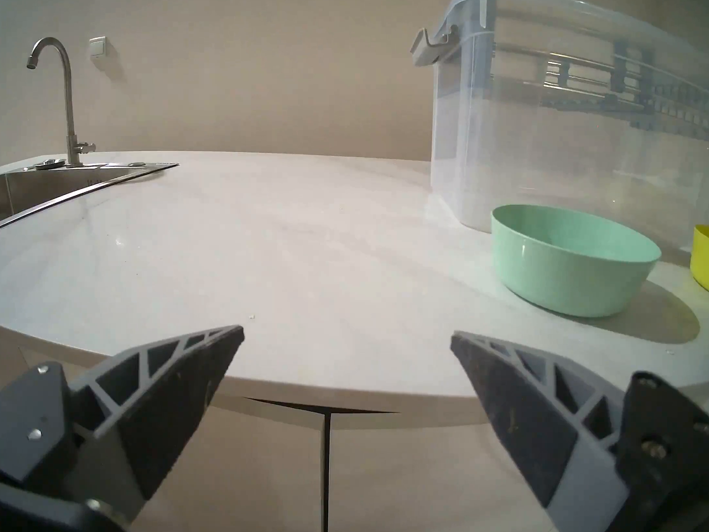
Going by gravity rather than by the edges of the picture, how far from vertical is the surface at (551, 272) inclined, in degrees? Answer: about 17 degrees
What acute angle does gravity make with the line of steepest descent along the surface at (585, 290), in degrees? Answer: about 16 degrees
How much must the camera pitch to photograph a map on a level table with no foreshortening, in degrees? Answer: about 64 degrees
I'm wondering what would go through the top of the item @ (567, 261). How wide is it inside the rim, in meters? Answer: about 0.112 meters
